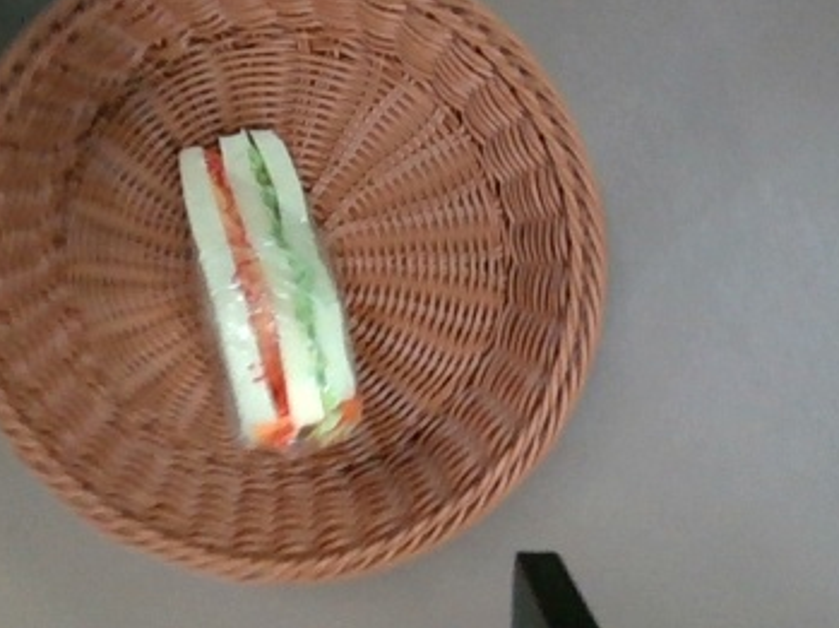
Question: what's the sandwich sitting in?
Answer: a round woven basket

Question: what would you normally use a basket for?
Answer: it's used for holding or carrying things.

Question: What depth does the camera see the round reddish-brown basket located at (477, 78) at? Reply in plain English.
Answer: Around 40.0 cm.

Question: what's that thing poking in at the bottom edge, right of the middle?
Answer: a black gripper finger, by the look of it

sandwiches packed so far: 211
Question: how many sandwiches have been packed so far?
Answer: 211 sandwiches

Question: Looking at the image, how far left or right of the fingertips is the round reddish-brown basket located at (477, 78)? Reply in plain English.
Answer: 6.3 cm to the right, approximately.

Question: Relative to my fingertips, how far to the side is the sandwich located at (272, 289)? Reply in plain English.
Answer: From here, 2.2 cm to the left.

